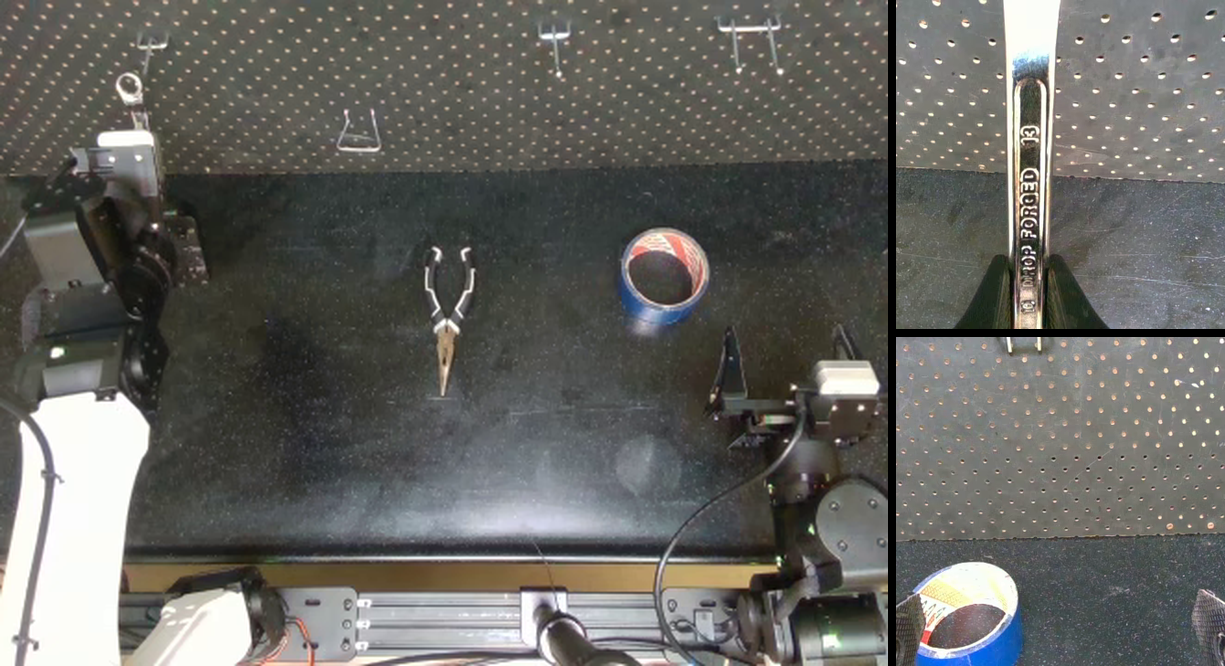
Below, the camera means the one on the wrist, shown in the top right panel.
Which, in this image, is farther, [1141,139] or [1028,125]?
[1141,139]

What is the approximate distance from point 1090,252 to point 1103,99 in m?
0.140

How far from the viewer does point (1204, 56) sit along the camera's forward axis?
0.600 ft

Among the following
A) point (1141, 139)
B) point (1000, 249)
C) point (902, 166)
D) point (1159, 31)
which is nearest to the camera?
point (1159, 31)

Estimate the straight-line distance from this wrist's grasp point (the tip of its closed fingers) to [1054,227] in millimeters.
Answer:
191

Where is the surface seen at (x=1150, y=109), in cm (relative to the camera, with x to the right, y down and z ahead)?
(6.3, -4.0, 22.2)

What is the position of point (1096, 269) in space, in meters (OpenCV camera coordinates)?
(0.031, 0.093, 0.268)

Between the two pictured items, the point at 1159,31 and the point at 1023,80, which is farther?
the point at 1159,31

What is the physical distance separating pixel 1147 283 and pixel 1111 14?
0.214 metres

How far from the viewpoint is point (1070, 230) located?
0.932ft

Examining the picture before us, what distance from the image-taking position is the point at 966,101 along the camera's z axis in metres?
0.221

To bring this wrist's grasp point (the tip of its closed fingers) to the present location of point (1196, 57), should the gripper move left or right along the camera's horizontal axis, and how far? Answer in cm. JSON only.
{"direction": "right", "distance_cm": 9.1}

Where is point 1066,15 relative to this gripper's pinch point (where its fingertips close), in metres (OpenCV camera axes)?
(0.016, -0.117, 0.067)

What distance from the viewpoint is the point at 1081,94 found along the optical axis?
0.212 metres

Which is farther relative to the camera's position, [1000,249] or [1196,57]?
[1000,249]

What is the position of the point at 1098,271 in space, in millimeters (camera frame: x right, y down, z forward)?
(33, 95, 267)

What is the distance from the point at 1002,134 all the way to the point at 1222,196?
214mm

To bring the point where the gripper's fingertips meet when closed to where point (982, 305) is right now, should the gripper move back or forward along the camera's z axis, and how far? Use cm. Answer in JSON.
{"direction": "back", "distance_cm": 2.9}

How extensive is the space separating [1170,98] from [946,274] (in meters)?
0.238

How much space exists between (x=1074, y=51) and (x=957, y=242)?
0.204 m

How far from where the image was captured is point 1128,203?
0.297m

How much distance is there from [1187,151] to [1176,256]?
0.303ft

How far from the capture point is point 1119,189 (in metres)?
0.303

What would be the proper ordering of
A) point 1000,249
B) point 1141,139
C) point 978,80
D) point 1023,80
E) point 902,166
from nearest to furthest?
point 1023,80 < point 978,80 < point 1141,139 < point 1000,249 < point 902,166

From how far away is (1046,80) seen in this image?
0.071m

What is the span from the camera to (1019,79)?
7.1 centimetres

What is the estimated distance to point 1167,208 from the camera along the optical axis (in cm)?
29.4
